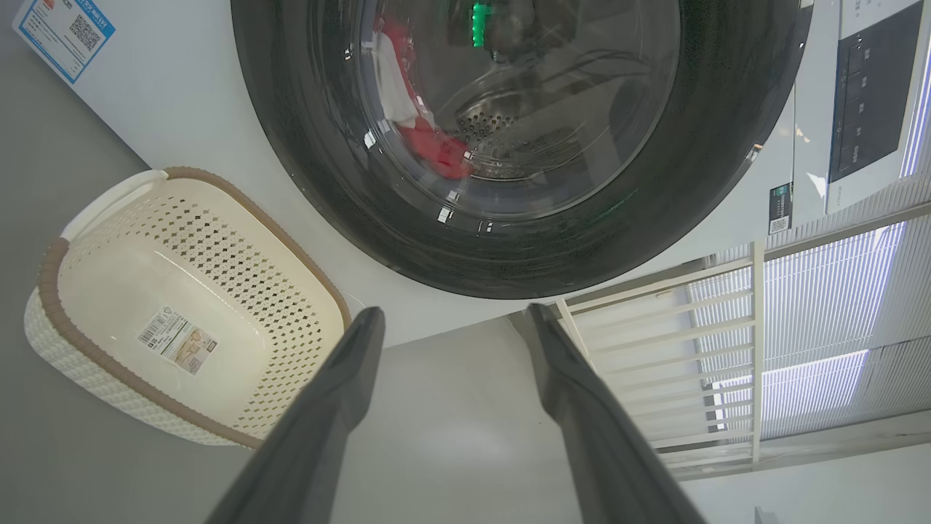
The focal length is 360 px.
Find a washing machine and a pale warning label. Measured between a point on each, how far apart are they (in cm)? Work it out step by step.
Washing machine: pixel (502, 151), depth ≈ 41.9 cm
Pale warning label: pixel (172, 337), depth ≈ 41.0 cm
Offset in the image plane ≈ 44.7 cm
Depth offset = 41.9 − 41.0 = 0.9 cm
Distance = √(offset in the image plane² + depth offset²) = √(44.7² + 0.9²) = 44.7 cm
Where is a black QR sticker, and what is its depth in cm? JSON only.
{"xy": [82, 30], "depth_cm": 33.7}
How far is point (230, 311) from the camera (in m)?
0.48
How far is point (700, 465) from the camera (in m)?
1.98
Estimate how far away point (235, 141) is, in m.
0.39
